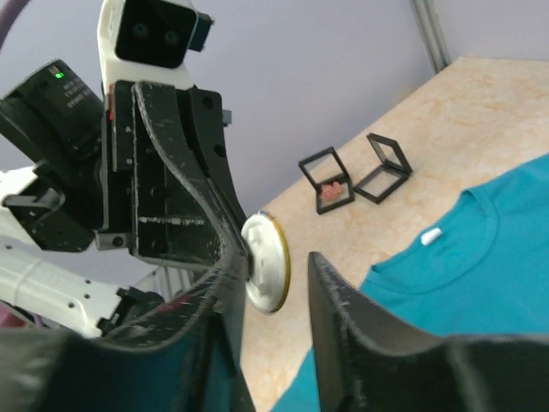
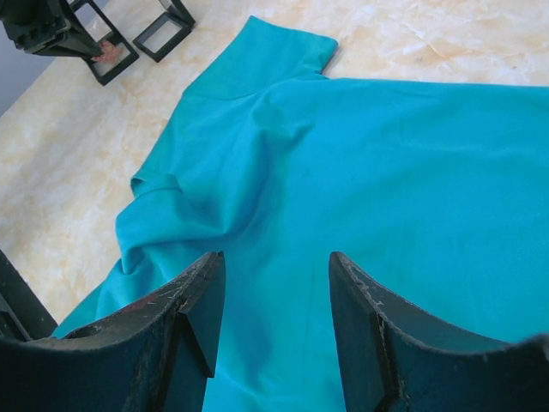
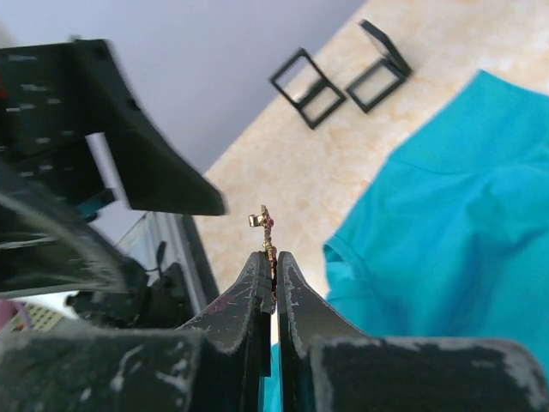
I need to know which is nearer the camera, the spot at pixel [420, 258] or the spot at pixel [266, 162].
the spot at pixel [420, 258]
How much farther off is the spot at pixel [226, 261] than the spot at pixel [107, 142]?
33.3 cm
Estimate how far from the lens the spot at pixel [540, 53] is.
38.0 cm
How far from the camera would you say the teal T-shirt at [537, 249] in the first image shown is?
39.2 cm
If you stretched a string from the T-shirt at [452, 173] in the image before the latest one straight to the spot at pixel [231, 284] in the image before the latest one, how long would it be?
21.3 cm
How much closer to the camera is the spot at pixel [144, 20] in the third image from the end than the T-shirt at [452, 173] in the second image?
10.4 cm
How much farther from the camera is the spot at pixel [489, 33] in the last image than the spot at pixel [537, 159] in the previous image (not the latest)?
14.4 cm
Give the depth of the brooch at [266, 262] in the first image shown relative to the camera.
14.9 cm
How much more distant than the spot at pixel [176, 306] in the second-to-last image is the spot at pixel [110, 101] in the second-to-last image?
43.3 cm
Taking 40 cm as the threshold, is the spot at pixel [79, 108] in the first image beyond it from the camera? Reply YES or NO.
NO
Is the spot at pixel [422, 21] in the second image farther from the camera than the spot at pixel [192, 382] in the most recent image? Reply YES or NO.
YES
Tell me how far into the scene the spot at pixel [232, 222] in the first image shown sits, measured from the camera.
17.6 cm
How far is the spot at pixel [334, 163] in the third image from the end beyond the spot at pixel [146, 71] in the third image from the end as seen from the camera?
52.5 cm
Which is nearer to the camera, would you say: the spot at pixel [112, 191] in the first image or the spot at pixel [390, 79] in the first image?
the spot at pixel [112, 191] in the first image
